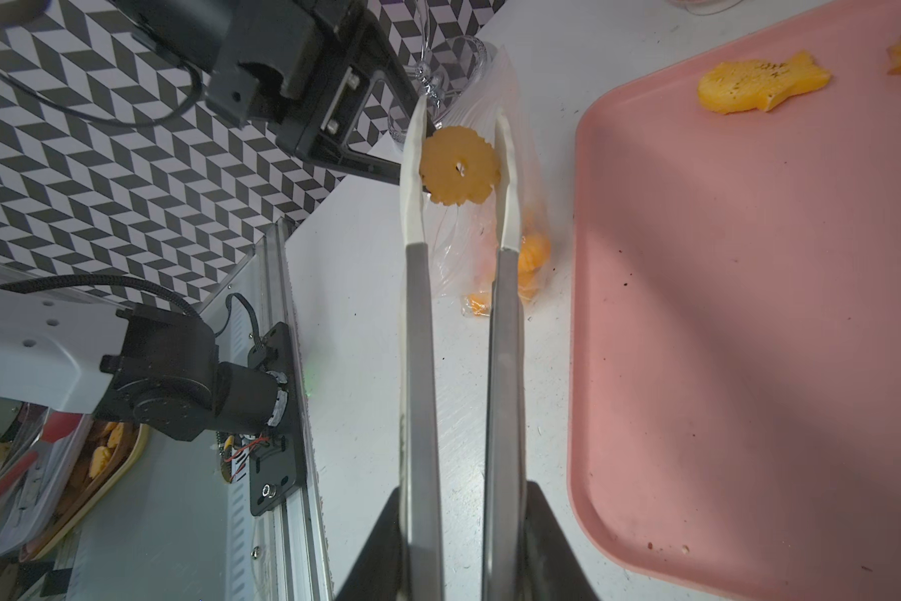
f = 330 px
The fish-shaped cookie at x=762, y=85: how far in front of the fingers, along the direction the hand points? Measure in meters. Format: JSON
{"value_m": 0.183}
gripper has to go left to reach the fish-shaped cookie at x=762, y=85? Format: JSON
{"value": false}
